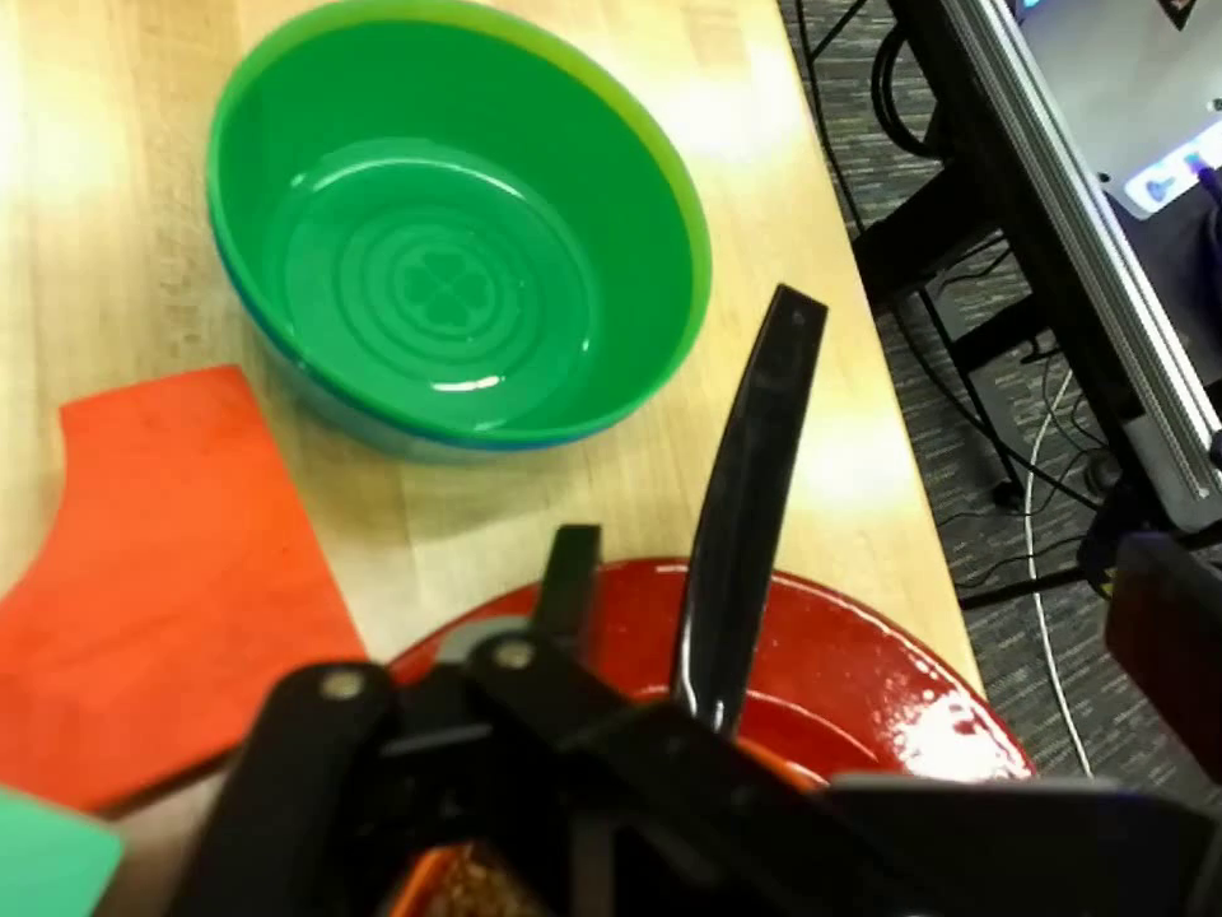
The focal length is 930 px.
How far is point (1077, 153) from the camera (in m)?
0.60
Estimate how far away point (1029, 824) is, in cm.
8.9
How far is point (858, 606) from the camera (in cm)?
28.9
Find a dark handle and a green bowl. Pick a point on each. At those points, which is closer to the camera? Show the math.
Dark handle: pixel (744, 507), depth ~ 20.9 cm
Green bowl: pixel (455, 208), depth ~ 26.7 cm
Depths: 20.9 < 26.7
Closer to the camera: dark handle
